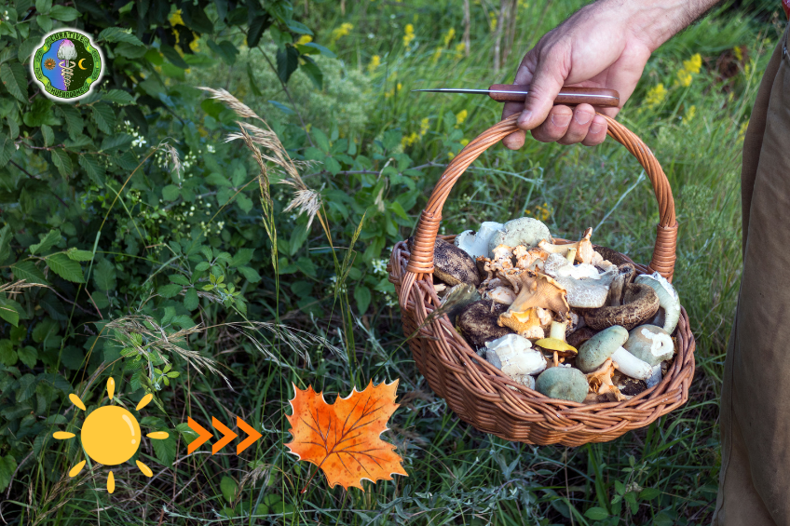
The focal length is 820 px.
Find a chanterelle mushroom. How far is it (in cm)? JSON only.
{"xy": [538, 292], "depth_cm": 71.5}
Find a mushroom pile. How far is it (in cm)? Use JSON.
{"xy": [557, 312], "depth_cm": 72.6}
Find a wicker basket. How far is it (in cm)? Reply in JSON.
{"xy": [486, 380], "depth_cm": 66.5}
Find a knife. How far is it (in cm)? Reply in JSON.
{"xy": [522, 93], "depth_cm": 78.1}
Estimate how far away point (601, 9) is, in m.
0.810
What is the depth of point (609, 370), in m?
0.710
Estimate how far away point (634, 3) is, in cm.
81.1
